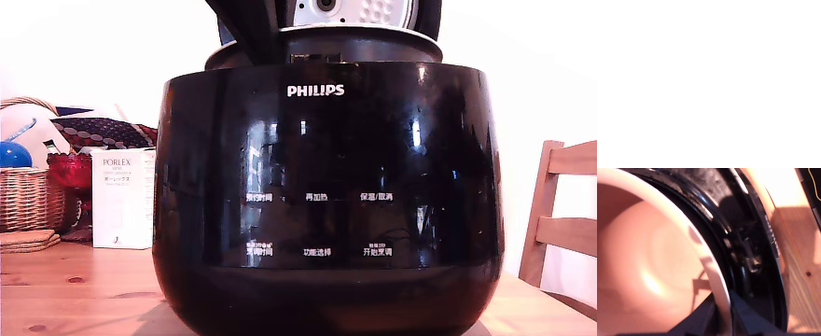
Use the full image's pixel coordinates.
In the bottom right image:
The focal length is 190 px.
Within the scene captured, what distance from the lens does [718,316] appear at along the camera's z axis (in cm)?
11.1

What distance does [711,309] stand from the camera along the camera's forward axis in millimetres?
101

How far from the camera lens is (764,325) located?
0.273ft

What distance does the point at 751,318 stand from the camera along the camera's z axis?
0.089 metres

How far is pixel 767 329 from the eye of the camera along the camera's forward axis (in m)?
0.079

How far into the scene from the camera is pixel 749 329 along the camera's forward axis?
0.264ft

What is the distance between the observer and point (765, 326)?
8.2 centimetres

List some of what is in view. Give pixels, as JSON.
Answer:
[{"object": "pot", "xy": [651, 272]}]

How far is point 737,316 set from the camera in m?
0.094

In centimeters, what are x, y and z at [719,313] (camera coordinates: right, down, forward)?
(0.6, 3.5, 11.0)
